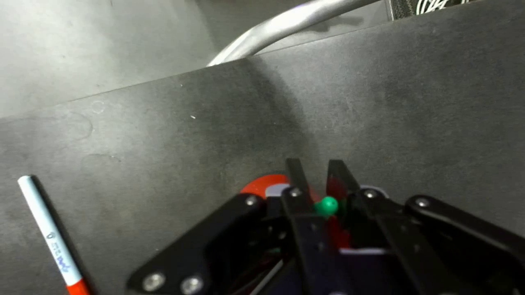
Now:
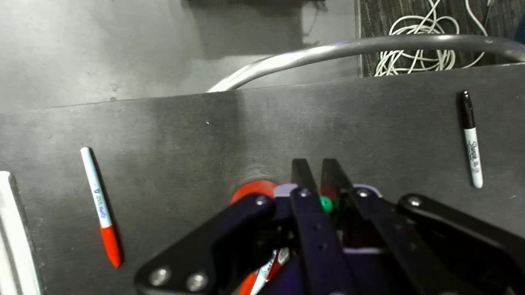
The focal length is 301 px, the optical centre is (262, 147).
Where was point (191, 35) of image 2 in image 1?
[198, 28]
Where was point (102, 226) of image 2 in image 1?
[68, 283]
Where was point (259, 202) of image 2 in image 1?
on the gripper
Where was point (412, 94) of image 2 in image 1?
[509, 27]
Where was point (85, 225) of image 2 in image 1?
[47, 283]
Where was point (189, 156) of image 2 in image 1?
[174, 169]
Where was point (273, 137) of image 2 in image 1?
[294, 126]
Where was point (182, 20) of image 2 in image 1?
[186, 13]
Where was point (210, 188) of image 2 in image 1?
[212, 211]
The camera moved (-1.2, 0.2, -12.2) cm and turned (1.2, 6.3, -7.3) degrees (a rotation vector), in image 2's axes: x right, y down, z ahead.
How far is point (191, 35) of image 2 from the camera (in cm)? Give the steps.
Match in image 1: (198, 28)
Lens distortion: small
With the camera's turn undone = (198, 28) rotated by (-1.2, -6.3, 7.3) degrees = (179, 23)
Parallax in x = 179 - 191 = -12 px
Pixels from centre = 179 - 262 = -83 px
Depth = (focal length · move right - pixels from centre · move ahead) / parallax = (301 · (-1.2) - (-83) · (-12.2)) / (-12) = (-361.2 - 1012.6) / (-12) = -1373.8 / (-12) = 114.5 cm
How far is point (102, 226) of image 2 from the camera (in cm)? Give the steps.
Match in image 1: (68, 283)
Lens distortion: small
With the camera's turn undone = (68, 283) rotated by (-1.2, -6.3, 7.3) degrees = (-3, 272)
Parallax in x = -3 - 102 = -105 px
Pixels from centre = -3 - 262 = -265 px
Depth = (focal length · move right - pixels from centre · move ahead) / parallax = (301 · (-1.2) - (-265) · (-12.2)) / (-105) = (-361.2 - 3233) / (-105) = -3594.2 / (-105) = 34.2 cm
